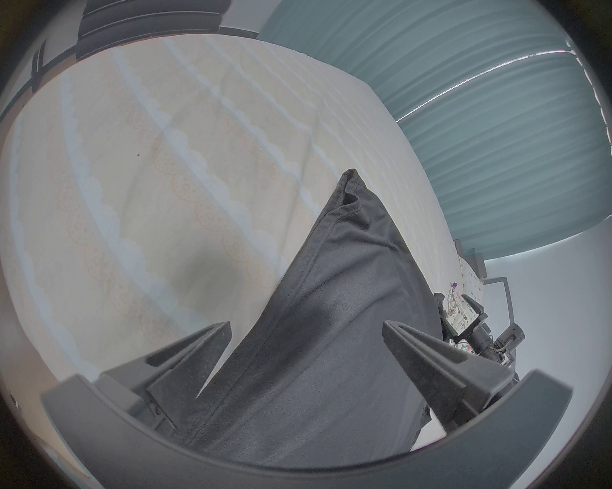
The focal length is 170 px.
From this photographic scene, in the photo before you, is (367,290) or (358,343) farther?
(367,290)

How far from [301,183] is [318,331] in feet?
0.488

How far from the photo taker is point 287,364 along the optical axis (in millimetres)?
113

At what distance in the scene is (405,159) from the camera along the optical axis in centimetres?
58.9

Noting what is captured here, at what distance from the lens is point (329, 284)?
15.7cm

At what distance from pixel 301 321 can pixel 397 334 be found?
0.079m

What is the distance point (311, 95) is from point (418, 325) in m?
0.508

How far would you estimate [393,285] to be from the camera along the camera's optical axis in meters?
0.234

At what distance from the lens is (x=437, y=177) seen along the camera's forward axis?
3.800ft

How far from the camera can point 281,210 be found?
0.487 ft

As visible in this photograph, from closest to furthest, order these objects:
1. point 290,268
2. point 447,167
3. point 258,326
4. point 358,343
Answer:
point 258,326
point 290,268
point 358,343
point 447,167

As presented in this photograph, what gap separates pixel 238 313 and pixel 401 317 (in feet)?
0.830

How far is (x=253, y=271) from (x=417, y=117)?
1619 mm

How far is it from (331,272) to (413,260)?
0.825ft

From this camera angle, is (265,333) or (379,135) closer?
(265,333)

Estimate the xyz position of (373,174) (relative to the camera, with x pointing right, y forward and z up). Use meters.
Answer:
(0.137, 0.304, 0.143)

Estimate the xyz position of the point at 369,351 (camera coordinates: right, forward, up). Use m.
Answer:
(0.077, 0.171, -0.130)

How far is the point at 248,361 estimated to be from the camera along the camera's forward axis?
98 millimetres

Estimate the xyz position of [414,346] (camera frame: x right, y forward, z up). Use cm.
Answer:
(5.1, 6.1, -4.8)

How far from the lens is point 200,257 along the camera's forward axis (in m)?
0.099

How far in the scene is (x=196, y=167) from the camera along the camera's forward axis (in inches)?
4.24

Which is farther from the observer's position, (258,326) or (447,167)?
(447,167)

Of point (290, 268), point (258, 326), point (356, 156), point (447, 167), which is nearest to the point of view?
point (258, 326)
